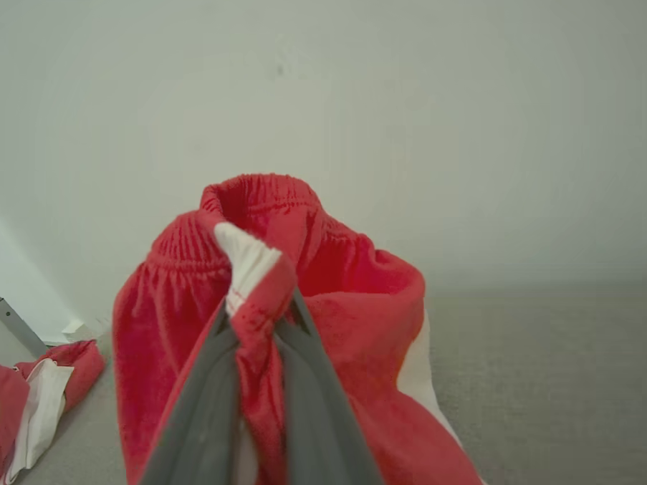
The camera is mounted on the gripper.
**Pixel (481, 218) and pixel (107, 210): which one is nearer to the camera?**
pixel (481, 218)

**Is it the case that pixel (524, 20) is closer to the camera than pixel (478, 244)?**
yes

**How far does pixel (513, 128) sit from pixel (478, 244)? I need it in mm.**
146 mm

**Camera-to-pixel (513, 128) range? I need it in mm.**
418 mm

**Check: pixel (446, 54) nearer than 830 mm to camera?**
yes

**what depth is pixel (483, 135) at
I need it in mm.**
428 mm

